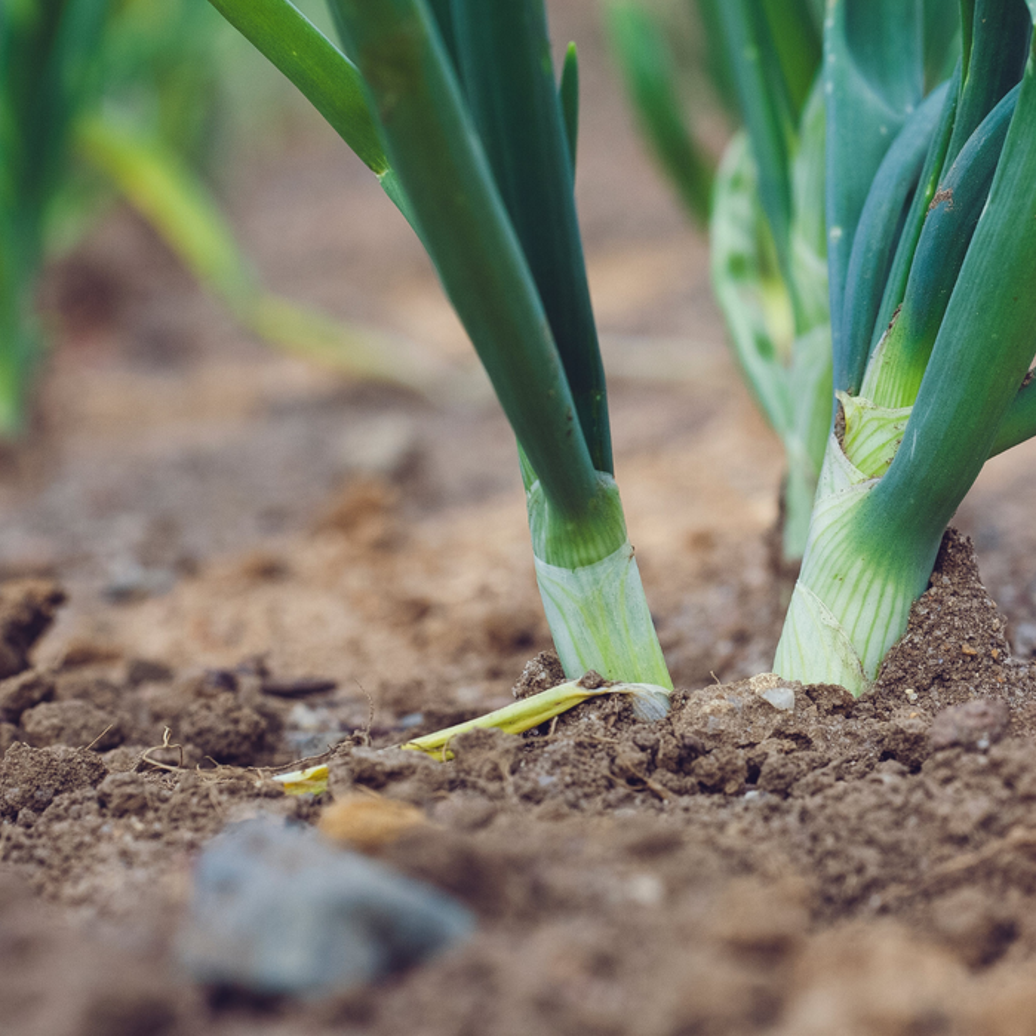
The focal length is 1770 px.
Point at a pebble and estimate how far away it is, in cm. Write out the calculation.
Position in the image: (309, 915)
Edges: (190, 904), (472, 928)
Size in the image = √((472 − 190)² + (928 − 904)²) = 283 px
Actual size ≈ 3.2 cm
Distance = focal length × actual size / size in the image = 1770 × 3.2 / 283 = 20.0 cm
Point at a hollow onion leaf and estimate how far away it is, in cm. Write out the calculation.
Position in the image: (226, 260)
Edges: (76, 126), (421, 389)
Size in the image = √((421 − 76)² + (389 − 126)²) = 434 px
Actual size ≈ 13.2 cm
Distance = focal length × actual size / size in the image = 1770 × 13.2 / 434 = 53.8 cm
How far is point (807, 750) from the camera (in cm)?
24.5
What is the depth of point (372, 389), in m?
0.559
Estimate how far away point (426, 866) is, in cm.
21.0
